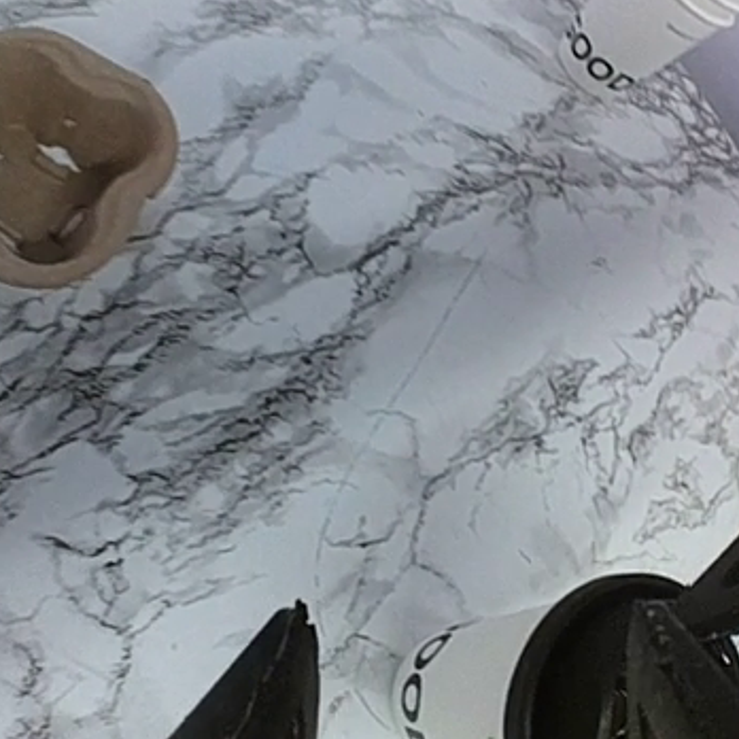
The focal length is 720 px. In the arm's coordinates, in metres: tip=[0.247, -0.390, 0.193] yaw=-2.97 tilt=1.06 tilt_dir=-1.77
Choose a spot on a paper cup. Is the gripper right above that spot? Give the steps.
Paper cup: pixel (491, 691)
Spot straight below the gripper: (203, 628)
Error right in the picture ≈ 0.065 m
Error up in the picture ≈ -0.014 m
Picture right, in the arm's axes = (cos(yaw), sin(yaw)) = (cos(-2.97), sin(-2.97)) = (-0.985, -0.171)
Picture up, in the arm's axes = (-sin(yaw), cos(yaw)) = (0.171, -0.985)
Move = error right × picture right + error up × picture up = 0.065 × (-0.985, -0.171) + (-0.014) × (0.171, -0.985) = (-0.066, 0.003) m
Goal = tip + move = (0.247, -0.390) + (-0.066, 0.003) = (0.181, -0.387) m
Distance to move = √((-0.066)² + 0.003²) = 0.066 m
Lined up (within 0.02 m)? 0.066 ≥ 0.02, so no
